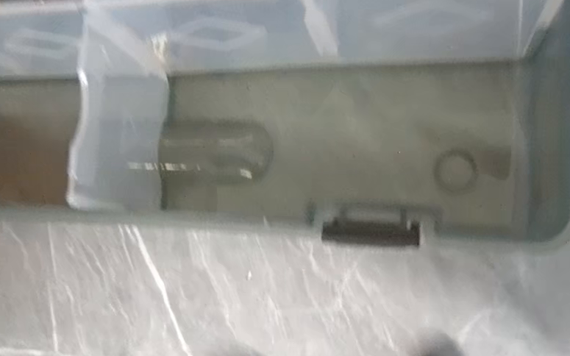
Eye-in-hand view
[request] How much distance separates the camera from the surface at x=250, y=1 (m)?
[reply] 0.155 m or so.
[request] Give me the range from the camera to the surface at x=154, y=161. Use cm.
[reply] About 20.9 cm from the camera.
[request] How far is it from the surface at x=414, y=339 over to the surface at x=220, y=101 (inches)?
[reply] Close to 4.7 in.
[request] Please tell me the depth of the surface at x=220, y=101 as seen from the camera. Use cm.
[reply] 21.2 cm from the camera.
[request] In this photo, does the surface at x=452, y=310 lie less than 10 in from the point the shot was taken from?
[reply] Yes.
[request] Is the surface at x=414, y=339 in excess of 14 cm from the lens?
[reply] Yes.
